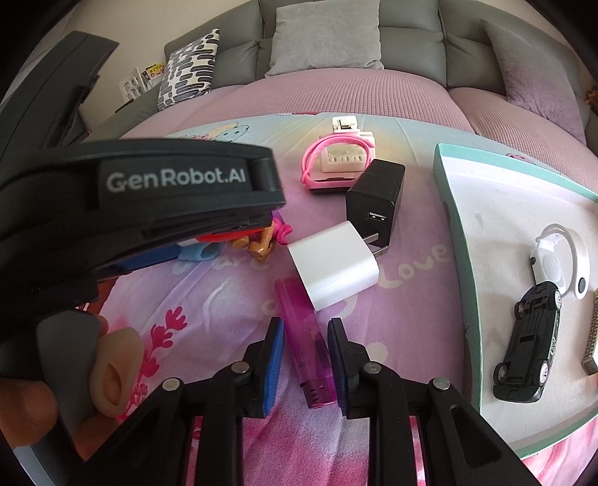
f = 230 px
<question>please estimate depth for pixel (327, 460)</question>
<answer>roughly 8.4 centimetres</answer>
<question>Distance from pixel (381, 345) to pixel (397, 181)?</question>
<answer>roughly 10.1 centimetres</answer>
<question>Estimate the distance from the camera to pixel (394, 278).</question>
<answer>roughly 13.5 centimetres</answer>
